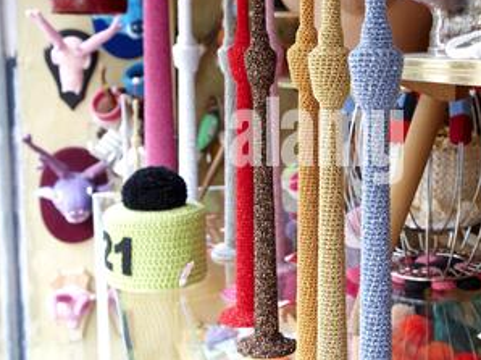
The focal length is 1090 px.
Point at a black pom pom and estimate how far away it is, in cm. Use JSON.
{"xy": [154, 191], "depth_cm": 133.2}
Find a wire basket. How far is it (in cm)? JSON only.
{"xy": [465, 188], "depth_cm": 147.9}
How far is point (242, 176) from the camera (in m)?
1.174
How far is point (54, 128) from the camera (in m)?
2.173
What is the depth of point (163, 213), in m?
1.325
